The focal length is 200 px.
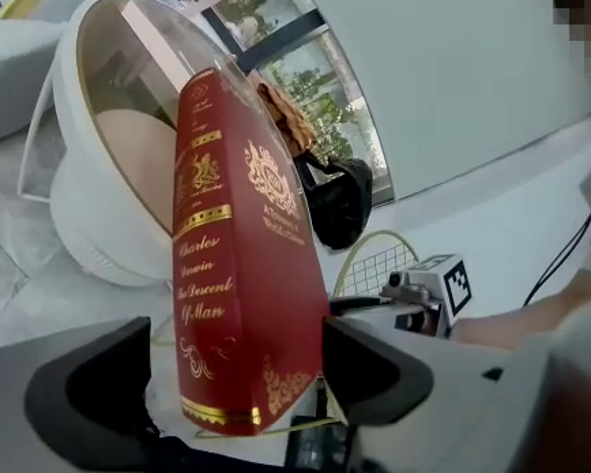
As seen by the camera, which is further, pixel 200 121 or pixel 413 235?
pixel 413 235

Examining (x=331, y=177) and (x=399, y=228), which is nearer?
(x=331, y=177)

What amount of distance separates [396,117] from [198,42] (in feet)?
2.652

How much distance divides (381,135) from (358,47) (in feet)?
1.229

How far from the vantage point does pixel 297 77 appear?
85.7cm

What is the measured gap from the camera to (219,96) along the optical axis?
0.139 m

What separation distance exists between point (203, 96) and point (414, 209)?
108.5 cm

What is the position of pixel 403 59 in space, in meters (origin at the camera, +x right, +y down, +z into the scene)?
(0.476, -0.679, 0.648)

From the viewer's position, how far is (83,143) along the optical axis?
0.073 m

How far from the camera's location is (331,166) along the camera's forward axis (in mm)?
788

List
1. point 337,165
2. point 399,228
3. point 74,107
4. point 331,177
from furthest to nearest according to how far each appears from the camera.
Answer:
1. point 399,228
2. point 331,177
3. point 337,165
4. point 74,107

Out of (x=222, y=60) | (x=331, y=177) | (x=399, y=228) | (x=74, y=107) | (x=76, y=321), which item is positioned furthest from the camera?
(x=399, y=228)

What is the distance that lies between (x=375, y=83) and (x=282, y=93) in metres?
0.380

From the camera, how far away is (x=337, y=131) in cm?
103.7

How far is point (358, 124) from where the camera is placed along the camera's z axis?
98.8 centimetres

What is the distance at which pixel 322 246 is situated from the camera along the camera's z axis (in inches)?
38.51

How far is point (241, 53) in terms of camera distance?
669 mm

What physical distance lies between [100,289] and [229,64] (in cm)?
68.4

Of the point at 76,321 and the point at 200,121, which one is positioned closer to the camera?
the point at 200,121

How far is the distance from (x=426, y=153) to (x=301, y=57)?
28.87 inches

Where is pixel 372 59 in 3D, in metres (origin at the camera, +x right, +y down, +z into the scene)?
(0.342, -0.673, 0.655)

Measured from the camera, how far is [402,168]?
94.6cm

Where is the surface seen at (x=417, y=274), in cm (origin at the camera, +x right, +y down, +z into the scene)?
(15.7, 4.9, 25.8)
